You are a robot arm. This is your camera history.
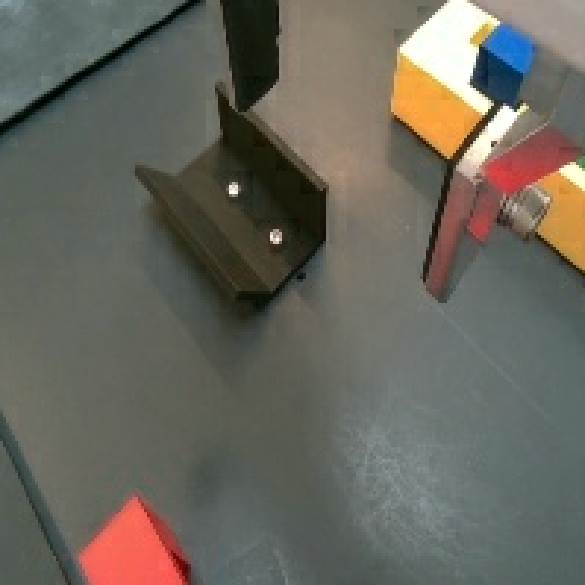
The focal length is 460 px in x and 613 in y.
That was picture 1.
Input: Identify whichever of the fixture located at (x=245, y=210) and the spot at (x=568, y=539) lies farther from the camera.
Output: the fixture located at (x=245, y=210)
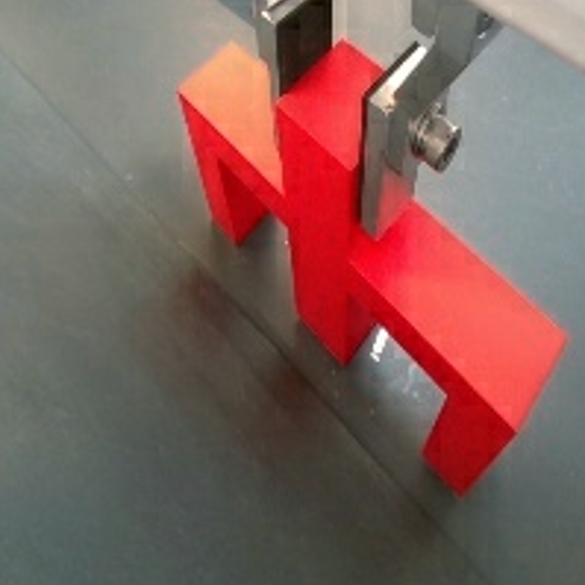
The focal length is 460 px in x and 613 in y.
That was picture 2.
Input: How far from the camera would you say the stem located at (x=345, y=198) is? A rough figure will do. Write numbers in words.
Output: fourteen centimetres
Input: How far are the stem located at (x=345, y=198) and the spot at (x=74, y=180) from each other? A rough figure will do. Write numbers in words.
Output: eighteen centimetres
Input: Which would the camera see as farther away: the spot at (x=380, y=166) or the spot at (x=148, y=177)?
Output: the spot at (x=148, y=177)
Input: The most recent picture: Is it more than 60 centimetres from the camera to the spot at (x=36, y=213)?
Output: no
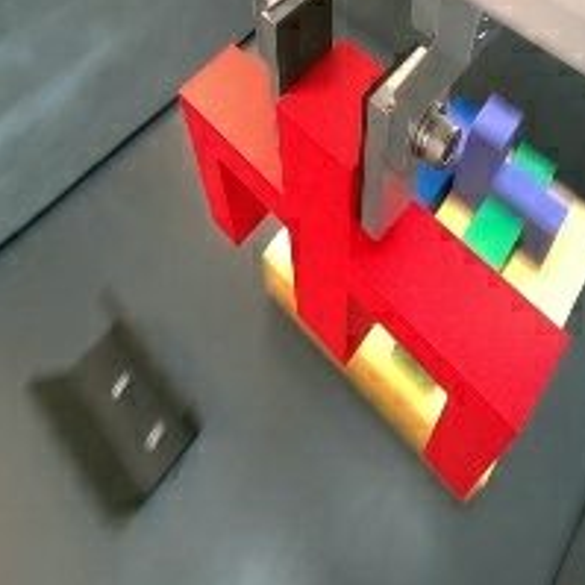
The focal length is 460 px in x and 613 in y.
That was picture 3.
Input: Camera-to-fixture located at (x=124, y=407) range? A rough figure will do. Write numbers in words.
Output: forty-two centimetres
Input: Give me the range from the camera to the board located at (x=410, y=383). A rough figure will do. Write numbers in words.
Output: thirty-six centimetres
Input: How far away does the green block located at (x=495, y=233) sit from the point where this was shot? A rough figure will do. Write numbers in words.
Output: thirty-eight centimetres
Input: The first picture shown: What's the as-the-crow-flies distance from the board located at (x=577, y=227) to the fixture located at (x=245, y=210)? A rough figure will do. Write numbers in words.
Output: twenty-five centimetres
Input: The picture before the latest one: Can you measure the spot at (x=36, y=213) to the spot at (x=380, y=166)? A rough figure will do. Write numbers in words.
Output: twenty centimetres
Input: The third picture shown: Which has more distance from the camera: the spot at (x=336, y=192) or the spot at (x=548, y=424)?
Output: the spot at (x=548, y=424)
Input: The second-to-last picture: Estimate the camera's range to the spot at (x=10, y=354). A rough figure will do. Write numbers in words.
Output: twenty-two centimetres
